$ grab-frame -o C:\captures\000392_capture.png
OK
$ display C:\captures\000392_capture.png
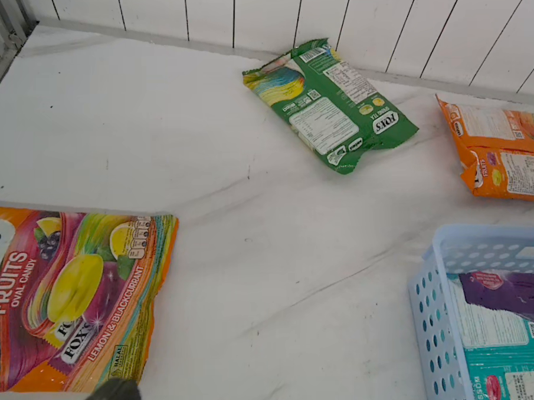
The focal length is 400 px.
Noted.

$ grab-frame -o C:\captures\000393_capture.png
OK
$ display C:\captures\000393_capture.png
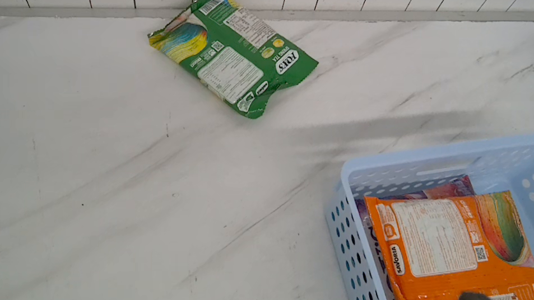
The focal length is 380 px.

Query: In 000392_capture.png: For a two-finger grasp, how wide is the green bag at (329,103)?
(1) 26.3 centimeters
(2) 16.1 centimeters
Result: 2
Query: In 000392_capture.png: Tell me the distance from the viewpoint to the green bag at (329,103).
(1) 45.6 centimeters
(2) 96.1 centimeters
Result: 1
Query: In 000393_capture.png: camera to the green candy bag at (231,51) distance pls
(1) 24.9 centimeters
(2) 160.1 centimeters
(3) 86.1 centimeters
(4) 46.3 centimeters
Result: 4
